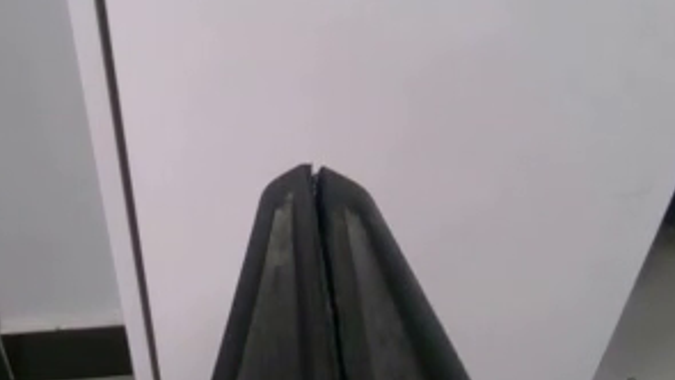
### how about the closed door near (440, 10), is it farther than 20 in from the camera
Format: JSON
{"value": false}

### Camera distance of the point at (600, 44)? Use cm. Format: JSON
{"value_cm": 29.9}

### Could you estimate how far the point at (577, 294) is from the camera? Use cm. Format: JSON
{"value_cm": 38.3}

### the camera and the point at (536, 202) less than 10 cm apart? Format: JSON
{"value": false}

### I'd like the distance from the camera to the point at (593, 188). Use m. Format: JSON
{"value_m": 0.343}

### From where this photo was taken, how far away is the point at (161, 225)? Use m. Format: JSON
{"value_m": 0.316}

